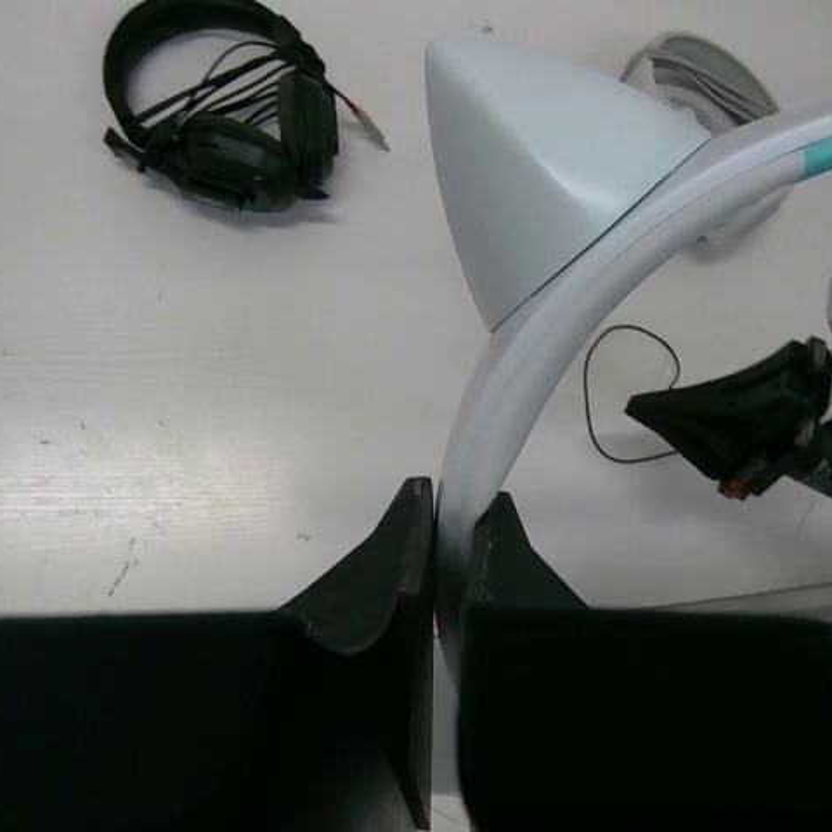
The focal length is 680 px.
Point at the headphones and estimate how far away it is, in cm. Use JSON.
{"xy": [224, 163], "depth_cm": 48.2}
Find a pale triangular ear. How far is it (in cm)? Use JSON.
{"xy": [548, 146], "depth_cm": 11.0}
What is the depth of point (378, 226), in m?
0.574
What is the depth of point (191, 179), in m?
0.489
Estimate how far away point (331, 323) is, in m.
0.547
